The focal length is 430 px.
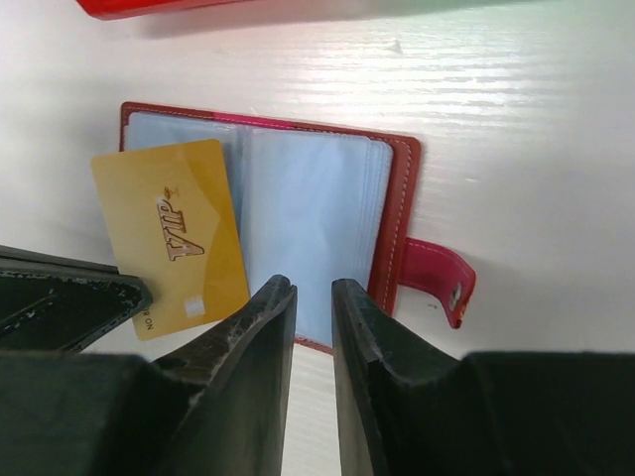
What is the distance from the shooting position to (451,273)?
177 millimetres

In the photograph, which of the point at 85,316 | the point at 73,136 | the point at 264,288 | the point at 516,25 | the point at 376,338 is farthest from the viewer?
the point at 73,136

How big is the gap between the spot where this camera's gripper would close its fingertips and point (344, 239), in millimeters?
44

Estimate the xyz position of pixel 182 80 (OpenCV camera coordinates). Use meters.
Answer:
(-0.067, -0.078, 0.212)

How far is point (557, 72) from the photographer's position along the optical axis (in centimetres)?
15.3

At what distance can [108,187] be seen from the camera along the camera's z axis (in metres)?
0.181

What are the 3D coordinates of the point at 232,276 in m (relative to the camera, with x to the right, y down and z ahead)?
(-0.040, 0.018, 0.205)

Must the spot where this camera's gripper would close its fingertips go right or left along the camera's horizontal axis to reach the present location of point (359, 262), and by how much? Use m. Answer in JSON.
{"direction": "right", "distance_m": 0.020}

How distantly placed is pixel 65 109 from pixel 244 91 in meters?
0.120

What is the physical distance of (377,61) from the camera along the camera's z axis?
176 mm

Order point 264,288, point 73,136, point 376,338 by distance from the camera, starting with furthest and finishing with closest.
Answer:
point 73,136, point 264,288, point 376,338

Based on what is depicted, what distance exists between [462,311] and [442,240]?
3.1 centimetres

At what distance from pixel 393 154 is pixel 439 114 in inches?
0.93

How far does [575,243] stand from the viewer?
0.525ft

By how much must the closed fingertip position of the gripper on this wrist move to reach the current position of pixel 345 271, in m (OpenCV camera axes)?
(0.014, -0.003, 0.041)

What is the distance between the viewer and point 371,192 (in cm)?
18.0

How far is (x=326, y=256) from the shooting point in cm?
19.2

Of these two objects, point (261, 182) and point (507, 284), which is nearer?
point (507, 284)

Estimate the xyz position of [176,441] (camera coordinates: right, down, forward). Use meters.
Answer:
(-0.015, 0.021, 0.045)

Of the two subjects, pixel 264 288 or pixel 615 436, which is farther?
pixel 264 288

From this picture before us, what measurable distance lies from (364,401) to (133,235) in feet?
0.484

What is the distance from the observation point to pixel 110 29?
0.223m

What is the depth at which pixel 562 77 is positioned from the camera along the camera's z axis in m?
0.152

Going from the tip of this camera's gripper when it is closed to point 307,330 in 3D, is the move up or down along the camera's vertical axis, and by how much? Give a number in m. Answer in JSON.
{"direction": "down", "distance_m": 0.027}

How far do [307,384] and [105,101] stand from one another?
18.6cm

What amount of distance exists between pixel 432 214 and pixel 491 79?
56 millimetres

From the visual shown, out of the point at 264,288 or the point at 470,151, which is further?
the point at 470,151
